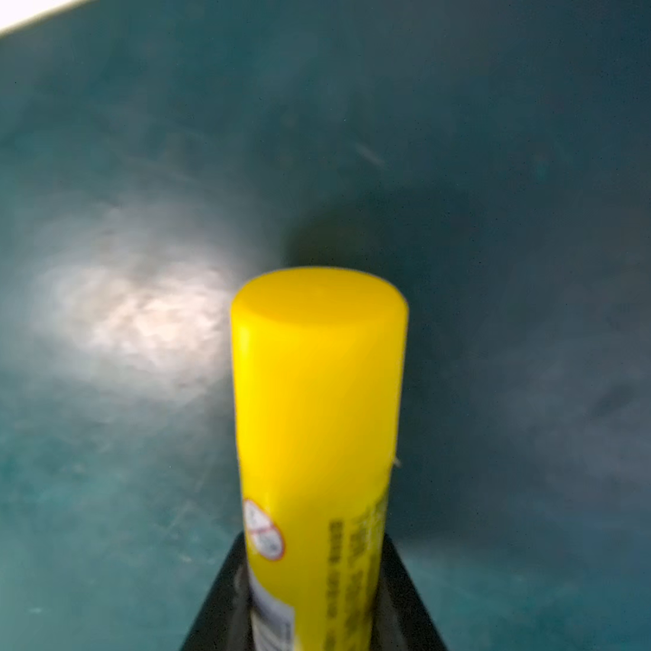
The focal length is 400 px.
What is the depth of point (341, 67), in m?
0.06
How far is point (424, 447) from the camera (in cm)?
8.8
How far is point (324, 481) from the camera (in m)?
0.06
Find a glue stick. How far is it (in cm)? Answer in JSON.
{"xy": [316, 321], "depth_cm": 5.6}
